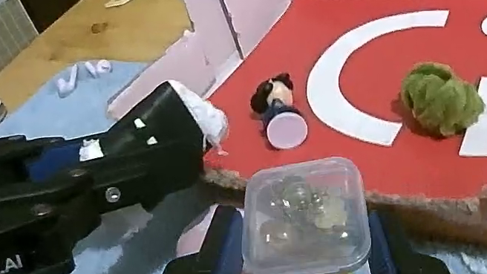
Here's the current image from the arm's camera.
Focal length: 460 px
In reality, the green plush at column 444, row 102 is 41 mm wide.
The camera is separated from the figurine at column 283, row 122 by 236 mm.
The distance between the lens and the green plush at column 444, row 102 is 209 mm.
